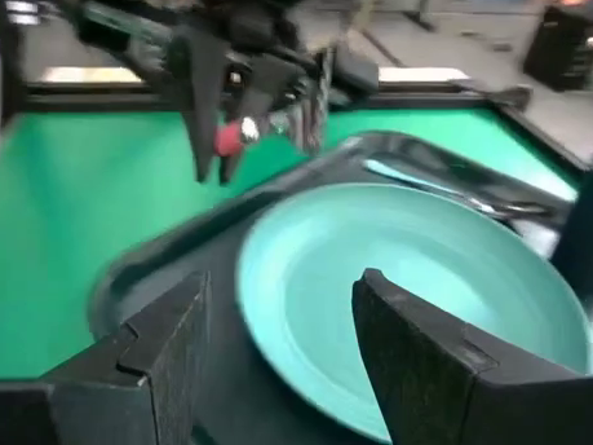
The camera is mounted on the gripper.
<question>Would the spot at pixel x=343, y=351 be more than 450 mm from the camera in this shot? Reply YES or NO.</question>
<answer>NO.</answer>
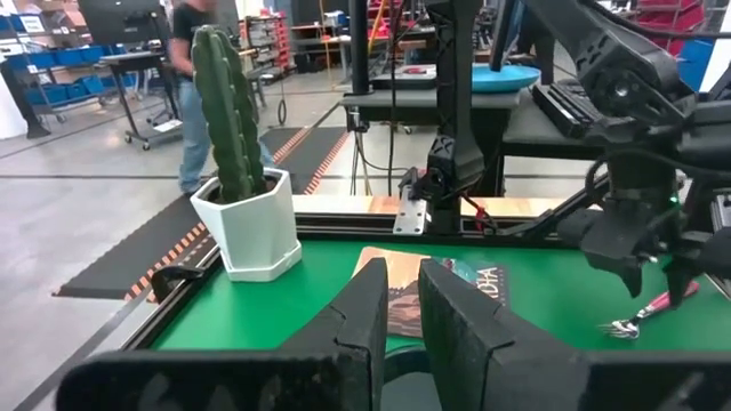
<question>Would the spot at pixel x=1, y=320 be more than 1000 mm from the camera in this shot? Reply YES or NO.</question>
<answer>YES.</answer>
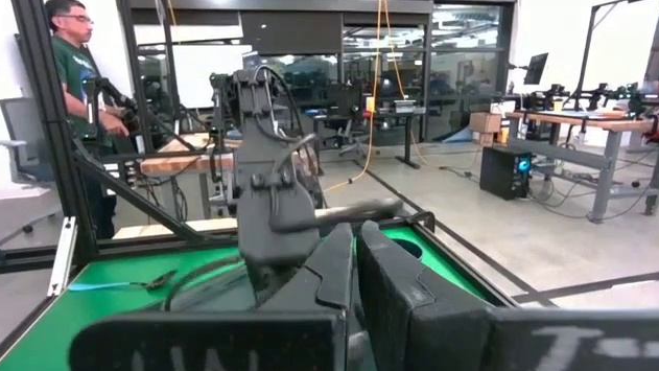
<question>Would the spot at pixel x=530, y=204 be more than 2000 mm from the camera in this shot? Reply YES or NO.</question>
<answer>YES.</answer>
